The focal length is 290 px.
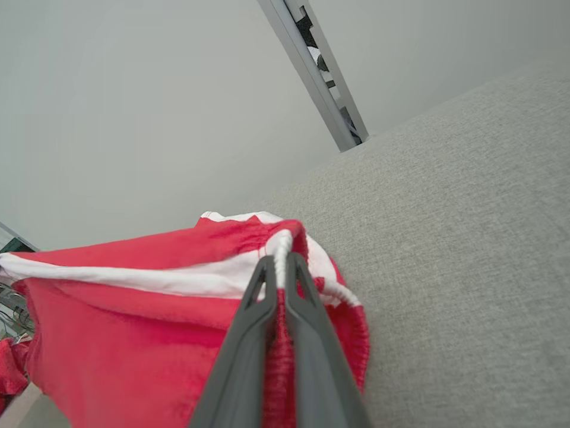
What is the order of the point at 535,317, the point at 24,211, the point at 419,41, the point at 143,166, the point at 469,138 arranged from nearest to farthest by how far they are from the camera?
the point at 535,317
the point at 469,138
the point at 419,41
the point at 143,166
the point at 24,211

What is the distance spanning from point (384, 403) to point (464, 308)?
0.056m

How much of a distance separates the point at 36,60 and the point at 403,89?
0.669 meters

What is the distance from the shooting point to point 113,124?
0.583 m

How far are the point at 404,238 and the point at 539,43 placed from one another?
1.607 feet

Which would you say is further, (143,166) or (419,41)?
(143,166)

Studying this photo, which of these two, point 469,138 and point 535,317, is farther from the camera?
point 469,138

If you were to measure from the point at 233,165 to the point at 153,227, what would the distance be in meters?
0.296

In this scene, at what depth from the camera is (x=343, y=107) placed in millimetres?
543

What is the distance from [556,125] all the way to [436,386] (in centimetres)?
18.5

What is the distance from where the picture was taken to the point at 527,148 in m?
0.188

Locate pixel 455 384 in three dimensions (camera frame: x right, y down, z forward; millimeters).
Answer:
(68, 68, 117)

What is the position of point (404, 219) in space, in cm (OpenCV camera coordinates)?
(7.9, 0.4, 19.7)

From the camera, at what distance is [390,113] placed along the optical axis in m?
0.540

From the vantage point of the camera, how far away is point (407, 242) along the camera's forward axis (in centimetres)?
18.1

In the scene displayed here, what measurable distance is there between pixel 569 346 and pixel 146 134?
66.0 centimetres

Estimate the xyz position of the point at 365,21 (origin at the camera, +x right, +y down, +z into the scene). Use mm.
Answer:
(124, -299, 451)

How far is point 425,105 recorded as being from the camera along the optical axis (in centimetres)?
52.2

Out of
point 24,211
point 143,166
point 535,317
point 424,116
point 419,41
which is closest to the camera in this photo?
point 535,317

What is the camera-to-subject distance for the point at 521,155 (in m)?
0.186

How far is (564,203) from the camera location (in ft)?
0.486

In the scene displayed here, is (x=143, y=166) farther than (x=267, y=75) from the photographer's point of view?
Yes

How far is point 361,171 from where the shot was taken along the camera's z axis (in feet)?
0.918
